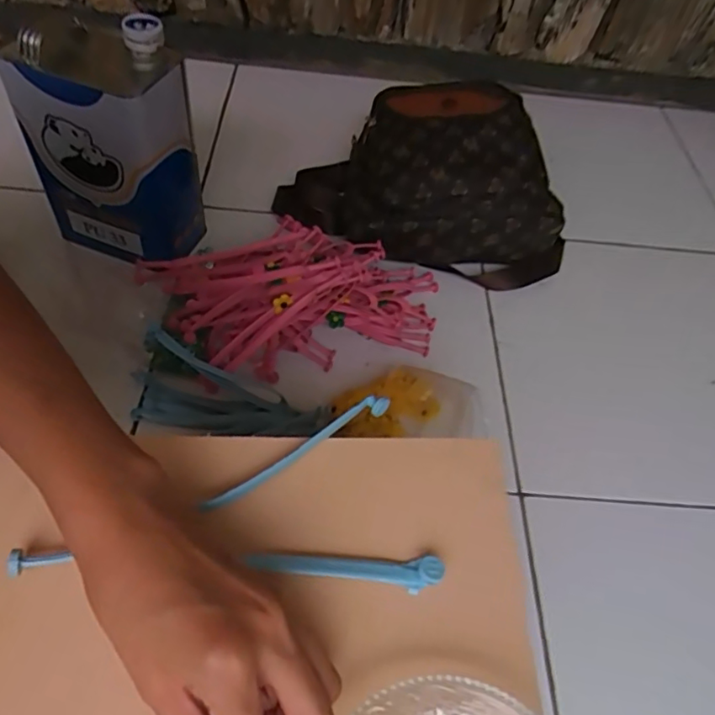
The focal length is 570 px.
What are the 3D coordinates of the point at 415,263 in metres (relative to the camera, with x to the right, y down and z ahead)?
(0.075, -0.122, 0.738)

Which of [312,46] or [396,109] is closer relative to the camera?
[396,109]

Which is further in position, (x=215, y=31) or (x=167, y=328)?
(x=215, y=31)

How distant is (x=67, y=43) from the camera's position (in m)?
0.57

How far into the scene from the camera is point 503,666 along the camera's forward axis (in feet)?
0.87

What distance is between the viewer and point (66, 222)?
0.68 m

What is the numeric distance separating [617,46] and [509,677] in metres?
1.01

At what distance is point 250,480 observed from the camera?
29.5cm

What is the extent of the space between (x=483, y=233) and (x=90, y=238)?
0.47 metres

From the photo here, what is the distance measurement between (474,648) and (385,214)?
0.50 metres

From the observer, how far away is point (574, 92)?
99.3 centimetres

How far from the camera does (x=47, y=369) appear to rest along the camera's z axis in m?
0.26

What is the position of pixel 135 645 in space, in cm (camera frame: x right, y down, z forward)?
(-8.4, 10.8, 21.5)

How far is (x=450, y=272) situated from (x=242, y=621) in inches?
23.44

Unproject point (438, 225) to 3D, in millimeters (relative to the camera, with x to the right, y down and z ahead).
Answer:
(94, -155, 665)

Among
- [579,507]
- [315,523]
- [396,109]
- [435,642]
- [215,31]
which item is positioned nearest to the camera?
[435,642]

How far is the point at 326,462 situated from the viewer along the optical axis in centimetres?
31.8

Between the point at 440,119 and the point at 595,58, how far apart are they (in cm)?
45.9

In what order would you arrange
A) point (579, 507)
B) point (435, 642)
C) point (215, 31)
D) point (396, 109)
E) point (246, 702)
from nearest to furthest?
point (246, 702) → point (435, 642) → point (579, 507) → point (396, 109) → point (215, 31)

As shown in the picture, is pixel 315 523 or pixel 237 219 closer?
pixel 315 523

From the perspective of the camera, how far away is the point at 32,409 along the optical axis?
0.805ft

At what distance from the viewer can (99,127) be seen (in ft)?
1.79

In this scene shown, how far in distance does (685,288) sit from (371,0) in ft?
2.14
